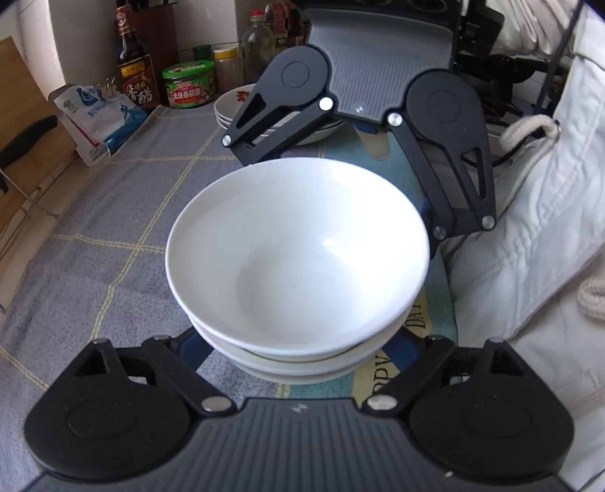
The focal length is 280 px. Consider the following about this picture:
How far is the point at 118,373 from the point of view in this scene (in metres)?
0.063

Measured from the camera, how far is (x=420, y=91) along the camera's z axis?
0.113m

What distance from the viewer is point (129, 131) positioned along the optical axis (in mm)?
363

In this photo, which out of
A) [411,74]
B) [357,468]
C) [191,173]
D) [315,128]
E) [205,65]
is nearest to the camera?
[357,468]

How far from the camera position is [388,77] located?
0.118 metres

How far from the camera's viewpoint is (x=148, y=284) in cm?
19.3

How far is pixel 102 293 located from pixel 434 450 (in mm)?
236

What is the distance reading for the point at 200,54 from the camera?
0.447m

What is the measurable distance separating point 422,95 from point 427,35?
0.115 feet

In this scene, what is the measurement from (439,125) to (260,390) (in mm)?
168

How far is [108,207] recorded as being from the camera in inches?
10.18

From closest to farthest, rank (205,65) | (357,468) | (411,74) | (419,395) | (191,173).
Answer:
1. (357,468)
2. (419,395)
3. (411,74)
4. (191,173)
5. (205,65)

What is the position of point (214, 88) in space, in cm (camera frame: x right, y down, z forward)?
(-16.0, -31.4, 45.7)

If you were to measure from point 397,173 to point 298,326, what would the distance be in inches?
8.53

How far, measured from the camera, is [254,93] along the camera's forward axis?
150 millimetres

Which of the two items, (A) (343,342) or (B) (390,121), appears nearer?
(A) (343,342)

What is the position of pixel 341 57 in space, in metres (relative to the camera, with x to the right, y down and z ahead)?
(0.024, -0.106, 0.126)

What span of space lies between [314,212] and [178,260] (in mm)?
77

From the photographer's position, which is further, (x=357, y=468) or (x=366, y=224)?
(x=366, y=224)

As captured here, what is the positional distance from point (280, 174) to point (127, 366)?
11.7 centimetres

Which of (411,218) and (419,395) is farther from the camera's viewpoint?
(411,218)

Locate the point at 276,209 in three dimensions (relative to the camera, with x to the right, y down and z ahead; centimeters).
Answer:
(-1.2, -2.3, 15.1)

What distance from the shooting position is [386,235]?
0.435 ft
